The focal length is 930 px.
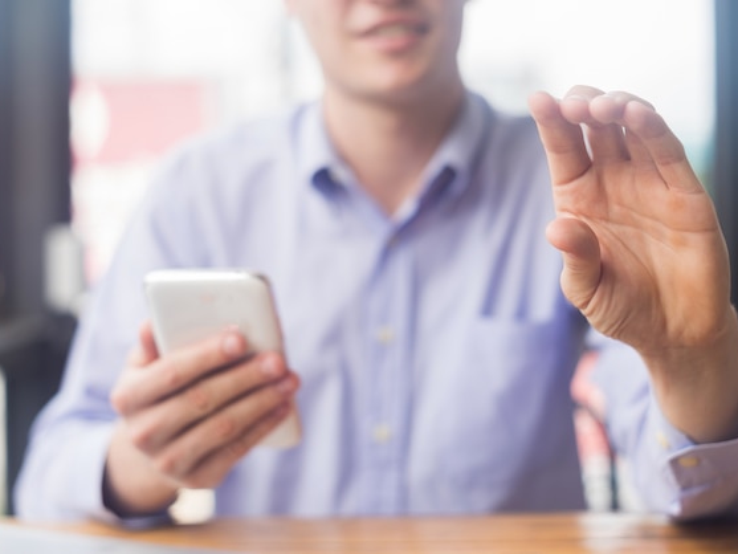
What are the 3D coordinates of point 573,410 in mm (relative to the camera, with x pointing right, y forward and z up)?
(315, 1436, -206)

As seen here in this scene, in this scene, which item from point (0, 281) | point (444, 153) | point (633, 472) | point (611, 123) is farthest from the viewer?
point (0, 281)

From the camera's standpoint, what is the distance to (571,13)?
9.00 ft

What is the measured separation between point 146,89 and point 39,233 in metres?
0.56

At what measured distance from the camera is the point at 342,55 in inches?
50.7

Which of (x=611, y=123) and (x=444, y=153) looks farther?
(x=444, y=153)

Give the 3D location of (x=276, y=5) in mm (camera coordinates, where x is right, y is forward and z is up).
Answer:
(-276, 2772, 805)

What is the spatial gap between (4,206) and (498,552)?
83.8 inches

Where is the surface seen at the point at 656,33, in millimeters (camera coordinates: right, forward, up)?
(862, 2785, 729)

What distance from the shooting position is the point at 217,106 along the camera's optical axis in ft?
9.42

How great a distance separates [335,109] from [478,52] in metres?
1.43

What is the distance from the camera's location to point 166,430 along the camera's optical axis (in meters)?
1.02

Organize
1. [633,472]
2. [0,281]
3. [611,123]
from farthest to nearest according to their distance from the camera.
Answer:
1. [0,281]
2. [633,472]
3. [611,123]

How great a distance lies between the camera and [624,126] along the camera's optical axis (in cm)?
78

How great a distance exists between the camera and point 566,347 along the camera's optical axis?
1.40m

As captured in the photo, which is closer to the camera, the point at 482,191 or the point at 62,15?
the point at 482,191

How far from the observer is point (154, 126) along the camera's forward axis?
2.87 m

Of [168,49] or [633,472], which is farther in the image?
[168,49]

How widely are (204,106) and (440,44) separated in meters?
1.71

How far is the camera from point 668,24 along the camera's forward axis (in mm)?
2793

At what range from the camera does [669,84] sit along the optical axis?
2.82 metres

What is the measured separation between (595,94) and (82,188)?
7.46 ft

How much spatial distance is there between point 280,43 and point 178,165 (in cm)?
138
